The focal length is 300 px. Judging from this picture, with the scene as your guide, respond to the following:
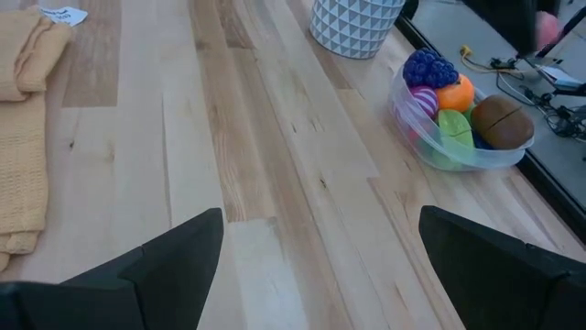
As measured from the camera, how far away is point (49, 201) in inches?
8.87

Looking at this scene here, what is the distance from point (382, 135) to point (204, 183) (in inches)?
8.99

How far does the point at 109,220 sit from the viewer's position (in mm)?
228

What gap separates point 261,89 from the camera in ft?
1.222

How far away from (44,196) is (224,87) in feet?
0.681

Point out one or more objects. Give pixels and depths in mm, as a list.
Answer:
- tupperware (458, 150): 324 mm
- white patterned plant pot (356, 22): 425 mm

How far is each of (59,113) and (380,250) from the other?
324mm

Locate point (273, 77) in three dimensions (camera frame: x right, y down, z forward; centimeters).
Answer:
(-2.7, -11.8, 39.3)

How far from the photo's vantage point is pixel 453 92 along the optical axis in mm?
367

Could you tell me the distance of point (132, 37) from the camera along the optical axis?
1.215 feet

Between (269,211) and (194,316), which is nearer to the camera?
(194,316)

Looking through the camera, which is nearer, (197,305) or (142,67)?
(197,305)

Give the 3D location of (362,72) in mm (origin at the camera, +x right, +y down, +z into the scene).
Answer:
(105, -146, 459)

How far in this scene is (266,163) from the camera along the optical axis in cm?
30.2

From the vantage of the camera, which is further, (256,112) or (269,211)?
(256,112)

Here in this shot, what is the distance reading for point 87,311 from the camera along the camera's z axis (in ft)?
0.153

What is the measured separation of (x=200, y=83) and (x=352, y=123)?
19.0 cm

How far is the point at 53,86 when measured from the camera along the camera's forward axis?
0.292 m
